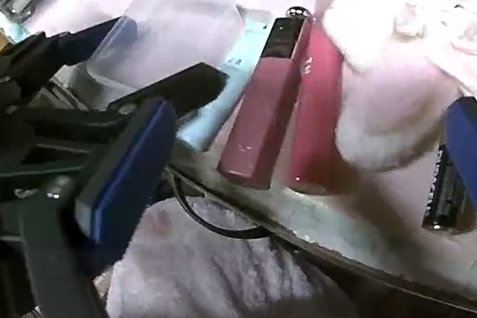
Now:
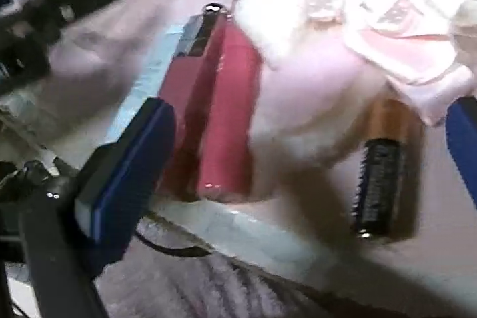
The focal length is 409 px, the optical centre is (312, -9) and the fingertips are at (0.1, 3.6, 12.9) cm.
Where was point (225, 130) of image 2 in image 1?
[312, 127]
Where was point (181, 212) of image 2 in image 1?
[265, 200]
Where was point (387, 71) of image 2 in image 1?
[462, 83]
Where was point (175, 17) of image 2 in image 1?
[254, 15]
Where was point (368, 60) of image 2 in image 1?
[446, 73]
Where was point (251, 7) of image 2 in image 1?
[339, 16]
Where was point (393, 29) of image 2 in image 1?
[470, 46]
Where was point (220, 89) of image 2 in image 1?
[307, 89]
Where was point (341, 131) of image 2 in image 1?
[419, 134]
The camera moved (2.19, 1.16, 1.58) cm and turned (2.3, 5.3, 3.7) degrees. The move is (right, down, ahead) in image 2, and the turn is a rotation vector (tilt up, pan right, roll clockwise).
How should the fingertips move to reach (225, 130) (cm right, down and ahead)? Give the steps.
In image 1: (312, 127)
Lens distortion: too large to triangulate
Depth by eye ≈ 14.2 cm
Right of the camera ≈ -3.2 cm
Down from the camera ≈ 5.1 cm
Offset = (right, down, depth) − fingertips = (-3.2, 5.1, 14.2) − (0.1, 3.6, 12.9) = (-3.3, 1.5, 1.3) cm
Is that point where the fingertips would close? maybe
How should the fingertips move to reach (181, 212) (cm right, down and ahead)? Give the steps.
In image 1: (265, 200)
Lens distortion: too large to triangulate
Depth by eye ≈ 13.5 cm
Right of the camera ≈ -5.0 cm
Down from the camera ≈ 8.5 cm
Offset = (right, down, depth) − fingertips = (-5.0, 8.5, 13.5) − (0.1, 3.6, 12.9) = (-5.1, 4.9, 0.6) cm
Is that point where the fingertips would close? no
